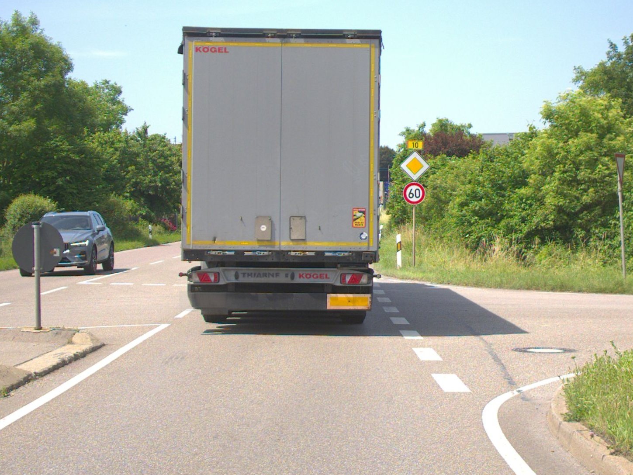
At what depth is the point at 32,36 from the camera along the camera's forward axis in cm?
6994

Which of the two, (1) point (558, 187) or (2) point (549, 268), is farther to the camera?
(1) point (558, 187)

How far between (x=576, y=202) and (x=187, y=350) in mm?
26307

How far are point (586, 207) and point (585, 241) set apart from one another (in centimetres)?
109

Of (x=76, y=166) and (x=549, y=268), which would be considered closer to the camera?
(x=549, y=268)

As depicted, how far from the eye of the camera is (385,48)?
1875cm

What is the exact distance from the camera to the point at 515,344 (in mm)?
18557

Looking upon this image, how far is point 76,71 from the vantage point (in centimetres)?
7039

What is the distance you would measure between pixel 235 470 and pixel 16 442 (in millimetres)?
1801

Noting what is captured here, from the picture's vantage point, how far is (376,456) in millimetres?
9530

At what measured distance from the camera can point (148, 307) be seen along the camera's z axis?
25.3m

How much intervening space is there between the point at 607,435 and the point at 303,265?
1302 centimetres

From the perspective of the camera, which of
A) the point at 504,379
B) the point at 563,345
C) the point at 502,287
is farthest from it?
the point at 502,287

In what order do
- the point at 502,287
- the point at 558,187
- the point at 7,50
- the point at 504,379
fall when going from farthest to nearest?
the point at 7,50, the point at 558,187, the point at 502,287, the point at 504,379

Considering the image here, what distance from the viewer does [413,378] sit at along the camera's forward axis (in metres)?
14.4

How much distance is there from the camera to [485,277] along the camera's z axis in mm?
34637

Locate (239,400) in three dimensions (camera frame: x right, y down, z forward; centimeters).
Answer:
(-64, 136, 1256)

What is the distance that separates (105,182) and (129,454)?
62.5 meters

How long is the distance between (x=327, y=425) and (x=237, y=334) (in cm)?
841

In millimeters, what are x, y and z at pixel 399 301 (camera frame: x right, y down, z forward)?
(1563, 1199, 28297)

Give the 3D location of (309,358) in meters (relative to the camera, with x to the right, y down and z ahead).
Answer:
(-0.08, 1.31, 16.30)

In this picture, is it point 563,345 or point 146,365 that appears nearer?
point 146,365

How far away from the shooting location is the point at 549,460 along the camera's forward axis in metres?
9.43
